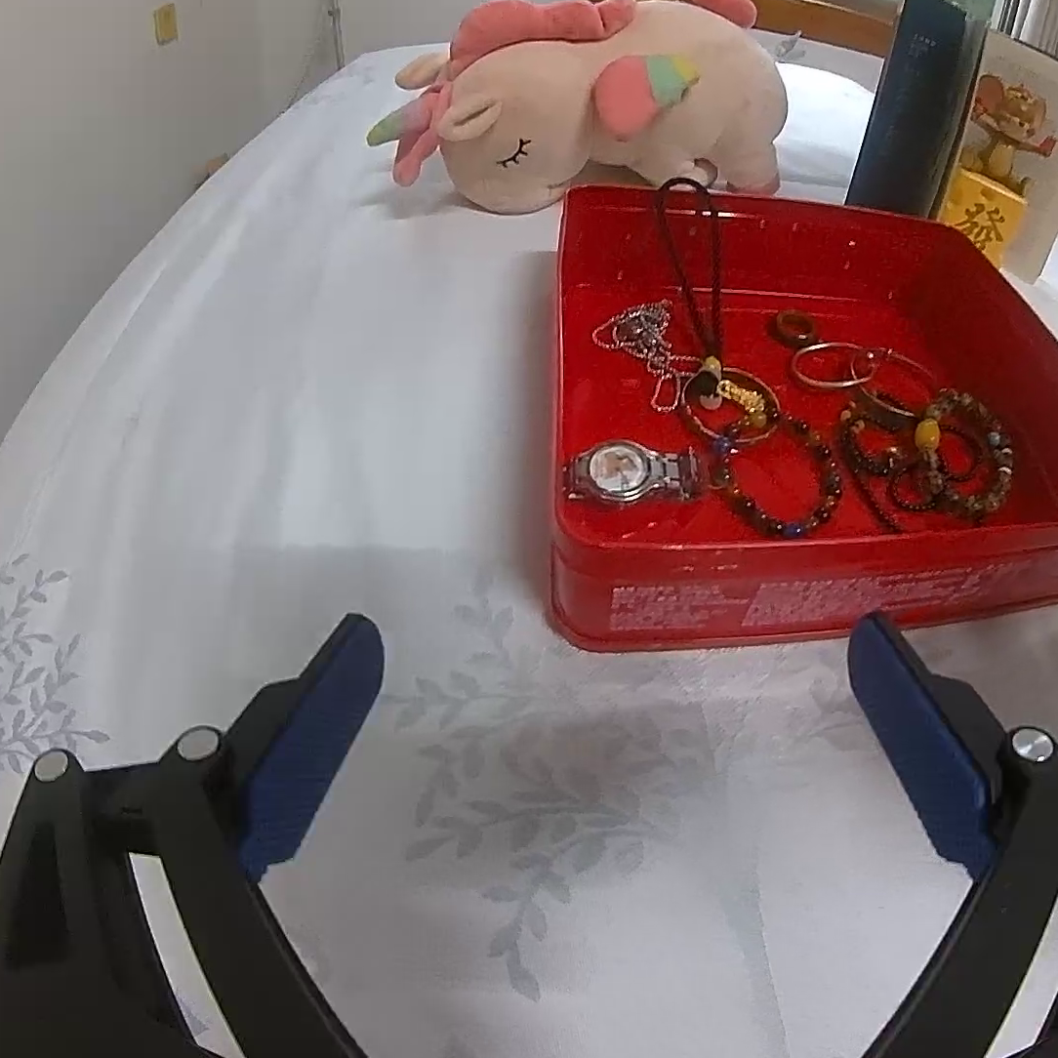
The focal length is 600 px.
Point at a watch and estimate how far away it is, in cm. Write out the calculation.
Position in the image: (615, 473)
Endpoints: (565, 472), (700, 472)
Apparent size = 700 - 565 = 135 px
Real size ≈ 5.4 cm
Depth = focal length · real size / apparent size = 600 · 5.4 / 135 = 24.0 cm
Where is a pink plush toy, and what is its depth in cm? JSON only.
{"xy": [664, 90], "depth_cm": 33.4}
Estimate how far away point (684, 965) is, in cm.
13.2
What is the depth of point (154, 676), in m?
0.174
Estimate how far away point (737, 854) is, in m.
0.157
